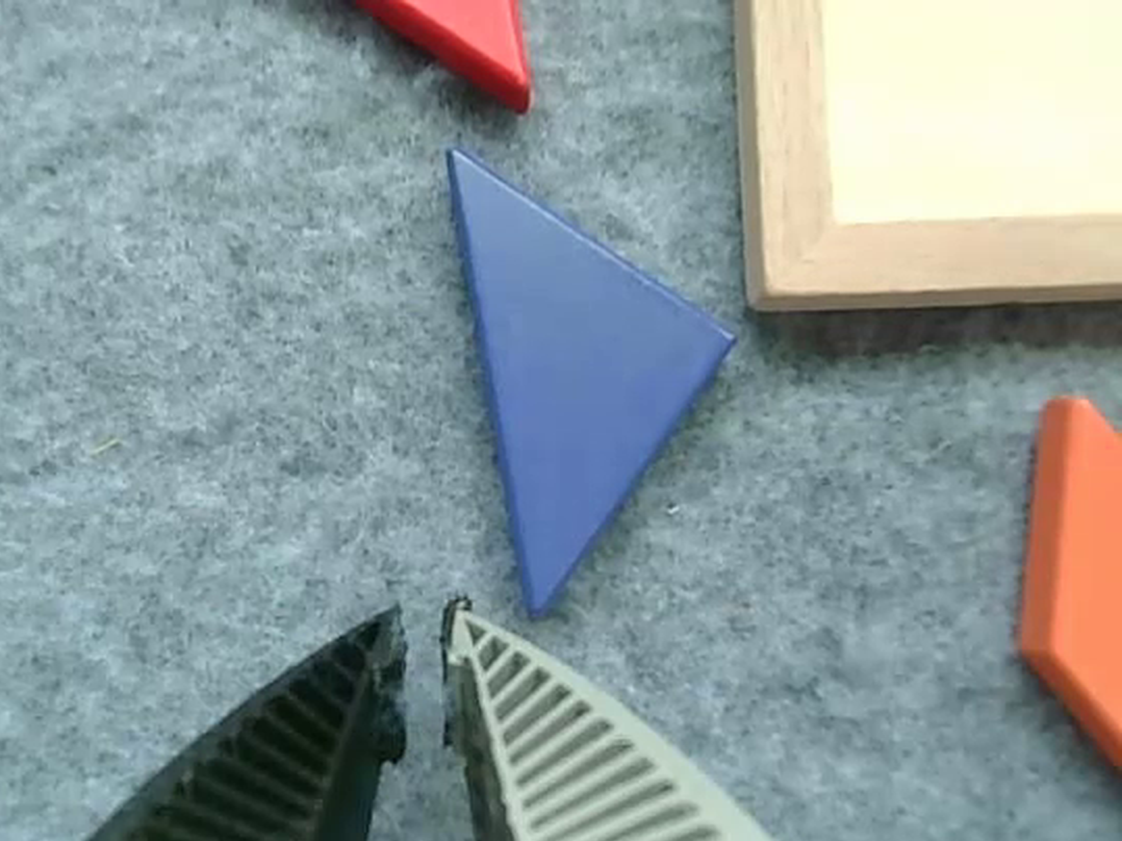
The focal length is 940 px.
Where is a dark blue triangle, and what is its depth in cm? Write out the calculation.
Position in the image: (571, 384)
Edges: (485, 384), (733, 339)
Span in the image = sqrt((733 - 485)^2 + (384 - 339)^2) = 252 px
Real span ≈ 3.3 cm
Distance = focal length * real span / span in the image = 940 * 3.3 / 252 = 12.3 cm
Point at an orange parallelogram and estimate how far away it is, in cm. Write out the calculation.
Position in the image: (1079, 573)
Edges: (1069, 398), (1069, 710)
Span in the image = 710 - 398 = 312 px
Real span ≈ 4.1 cm
Distance = focal length * real span / span in the image = 940 * 4.1 / 312 = 12.4 cm
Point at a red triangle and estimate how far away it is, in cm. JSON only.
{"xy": [456, 32], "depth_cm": 13.0}
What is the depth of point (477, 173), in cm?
12.8
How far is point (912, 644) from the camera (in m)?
0.130
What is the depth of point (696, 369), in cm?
12.5
